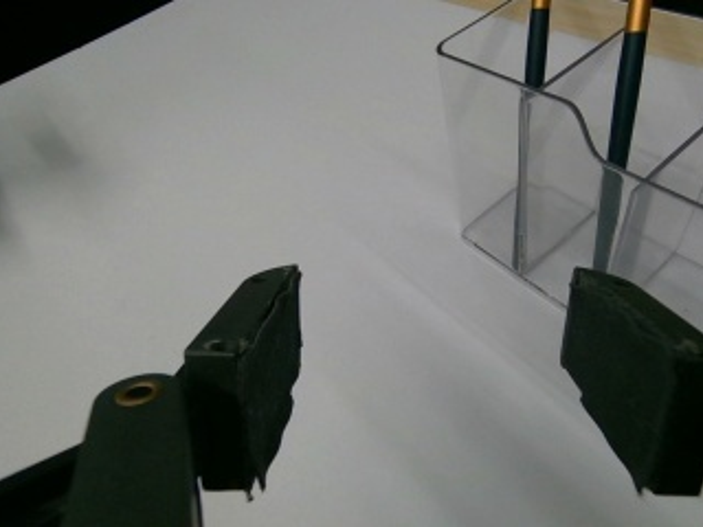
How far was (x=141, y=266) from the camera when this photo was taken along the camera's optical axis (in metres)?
0.293

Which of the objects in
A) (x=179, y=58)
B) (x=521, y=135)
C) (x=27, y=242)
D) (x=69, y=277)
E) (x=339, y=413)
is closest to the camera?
(x=521, y=135)

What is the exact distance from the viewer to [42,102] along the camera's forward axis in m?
0.481

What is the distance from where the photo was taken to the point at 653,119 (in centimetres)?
19.8

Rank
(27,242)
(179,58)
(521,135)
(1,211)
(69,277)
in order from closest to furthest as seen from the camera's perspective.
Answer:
(521,135) → (69,277) → (27,242) → (1,211) → (179,58)

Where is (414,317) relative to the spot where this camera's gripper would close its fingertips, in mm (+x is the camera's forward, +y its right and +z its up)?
(108, 12, -18)

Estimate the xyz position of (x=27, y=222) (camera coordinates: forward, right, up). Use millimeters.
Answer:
(357, -231, 29)

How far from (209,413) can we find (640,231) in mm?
133

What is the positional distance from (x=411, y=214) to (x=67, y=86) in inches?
16.37

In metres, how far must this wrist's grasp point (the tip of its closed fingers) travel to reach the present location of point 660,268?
0.086

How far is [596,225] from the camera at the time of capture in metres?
0.154

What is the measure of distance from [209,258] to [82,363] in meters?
0.083

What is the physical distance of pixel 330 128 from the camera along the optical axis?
335mm

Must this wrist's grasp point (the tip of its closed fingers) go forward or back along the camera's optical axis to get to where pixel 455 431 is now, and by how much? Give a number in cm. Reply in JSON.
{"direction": "forward", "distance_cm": 7.1}

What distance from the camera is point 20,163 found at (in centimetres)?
41.6

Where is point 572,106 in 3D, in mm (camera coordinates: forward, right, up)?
(133, 64, 45)

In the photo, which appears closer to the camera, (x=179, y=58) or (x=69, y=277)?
(x=69, y=277)

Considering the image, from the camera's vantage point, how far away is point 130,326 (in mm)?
264

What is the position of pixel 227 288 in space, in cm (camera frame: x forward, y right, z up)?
(26.2, -6.6, -1.4)

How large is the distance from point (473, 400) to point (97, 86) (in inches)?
18.41

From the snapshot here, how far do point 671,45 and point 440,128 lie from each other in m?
0.149

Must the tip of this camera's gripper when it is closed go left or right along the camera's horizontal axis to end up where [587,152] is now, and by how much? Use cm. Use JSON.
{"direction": "right", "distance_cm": 5.4}

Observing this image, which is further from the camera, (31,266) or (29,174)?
(29,174)

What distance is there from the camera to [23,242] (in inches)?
13.48

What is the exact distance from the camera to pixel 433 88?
1.100ft

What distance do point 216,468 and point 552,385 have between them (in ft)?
0.492

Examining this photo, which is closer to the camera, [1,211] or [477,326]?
[477,326]
